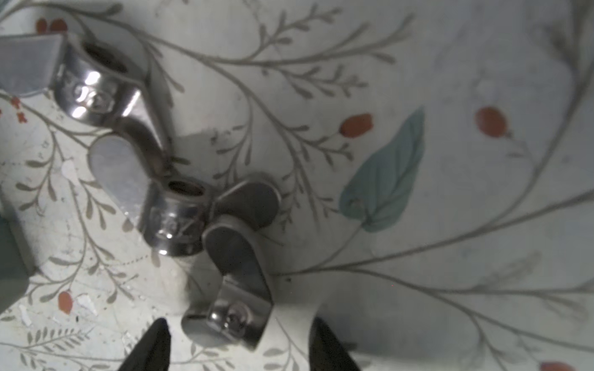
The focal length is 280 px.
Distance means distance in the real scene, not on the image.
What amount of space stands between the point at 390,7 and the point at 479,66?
2.4 cm

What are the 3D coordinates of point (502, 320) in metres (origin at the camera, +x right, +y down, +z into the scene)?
(0.056, 0.035, 0.096)

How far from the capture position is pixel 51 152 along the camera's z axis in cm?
8.4

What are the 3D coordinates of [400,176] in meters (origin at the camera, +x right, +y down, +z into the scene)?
(0.027, -0.003, 0.084)

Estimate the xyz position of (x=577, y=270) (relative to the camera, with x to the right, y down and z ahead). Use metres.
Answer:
(0.070, 0.020, 0.090)

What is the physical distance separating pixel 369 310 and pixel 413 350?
0.061ft

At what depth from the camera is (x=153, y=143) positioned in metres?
0.073

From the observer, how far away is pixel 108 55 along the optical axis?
0.228ft

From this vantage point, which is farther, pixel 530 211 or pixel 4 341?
pixel 4 341

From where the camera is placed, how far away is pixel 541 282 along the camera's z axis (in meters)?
0.091

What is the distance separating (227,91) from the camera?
0.254ft

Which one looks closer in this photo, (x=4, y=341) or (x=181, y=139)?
(x=181, y=139)

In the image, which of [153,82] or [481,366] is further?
[481,366]

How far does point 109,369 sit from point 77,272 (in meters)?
0.045

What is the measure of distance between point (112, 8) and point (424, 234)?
107 millimetres

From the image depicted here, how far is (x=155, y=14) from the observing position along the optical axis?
0.071m

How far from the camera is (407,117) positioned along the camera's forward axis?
79 mm

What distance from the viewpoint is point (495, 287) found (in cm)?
9.2

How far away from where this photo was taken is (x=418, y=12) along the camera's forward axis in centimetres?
7.2

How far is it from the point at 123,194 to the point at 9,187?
62mm

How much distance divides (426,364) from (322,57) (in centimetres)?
9.4
